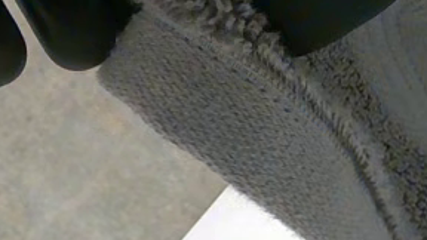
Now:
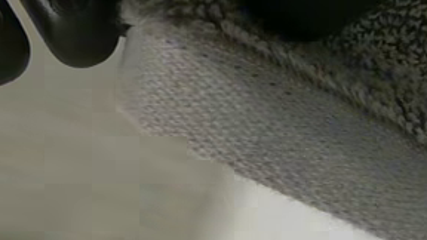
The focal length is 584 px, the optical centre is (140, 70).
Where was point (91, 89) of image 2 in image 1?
[63, 153]
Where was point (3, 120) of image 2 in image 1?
out of view
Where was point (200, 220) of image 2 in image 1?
out of view
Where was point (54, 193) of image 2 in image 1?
out of view
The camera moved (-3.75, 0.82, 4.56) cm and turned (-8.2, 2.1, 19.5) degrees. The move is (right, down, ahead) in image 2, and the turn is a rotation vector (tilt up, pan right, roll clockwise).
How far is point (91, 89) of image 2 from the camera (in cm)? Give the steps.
Same point in image 1: (63, 153)
Lens distortion: small
With the camera's turn undone = (63, 153) rotated by (8.2, -2.1, -19.5) degrees = (61, 95)
Shift in x = 61 - 91 = -30 px
Pixels from centre = 61 - 140 = -79 px
Depth = (focal length * move right - pixels from centre * move ahead) / shift = (584 * (-3.75) - (-79) * 4.56) / (-30) = (-2190 - (-360.24)) / (-30) = -1829.76 / (-30) = 61.0 cm
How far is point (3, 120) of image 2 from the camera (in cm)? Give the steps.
Same point in image 1: out of view, so can't triangulate
Estimated depth ≈ 59.4 cm
